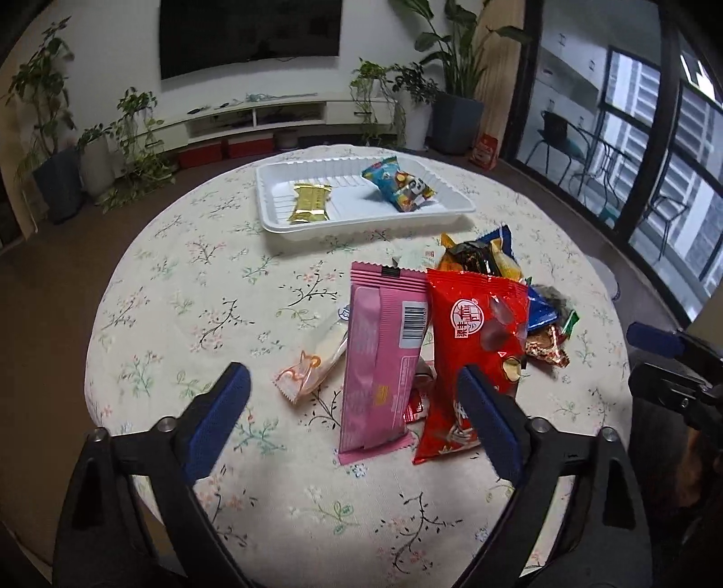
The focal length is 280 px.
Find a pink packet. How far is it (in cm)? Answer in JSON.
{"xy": [390, 311], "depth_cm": 13.2}
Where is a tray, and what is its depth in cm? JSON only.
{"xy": [357, 207], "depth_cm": 36.2}
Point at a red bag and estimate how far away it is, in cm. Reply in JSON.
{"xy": [478, 313], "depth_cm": 12.8}
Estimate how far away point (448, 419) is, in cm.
13.7
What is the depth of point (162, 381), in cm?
17.3
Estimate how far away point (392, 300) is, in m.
0.132
